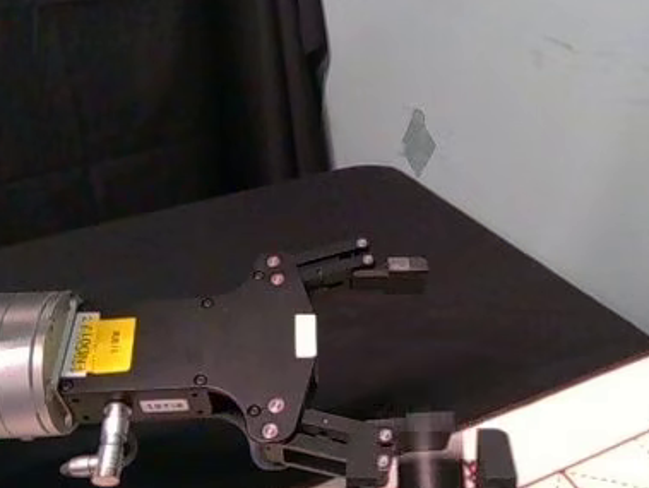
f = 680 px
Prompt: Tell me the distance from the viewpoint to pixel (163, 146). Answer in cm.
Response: 90.4cm

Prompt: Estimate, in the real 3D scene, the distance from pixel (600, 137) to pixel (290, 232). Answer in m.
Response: 0.302m

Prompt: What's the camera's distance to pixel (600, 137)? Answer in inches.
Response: 18.1in

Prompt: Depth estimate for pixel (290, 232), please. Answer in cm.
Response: 64.9cm

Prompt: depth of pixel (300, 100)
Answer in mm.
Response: 919mm

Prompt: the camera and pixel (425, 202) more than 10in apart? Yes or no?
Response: yes

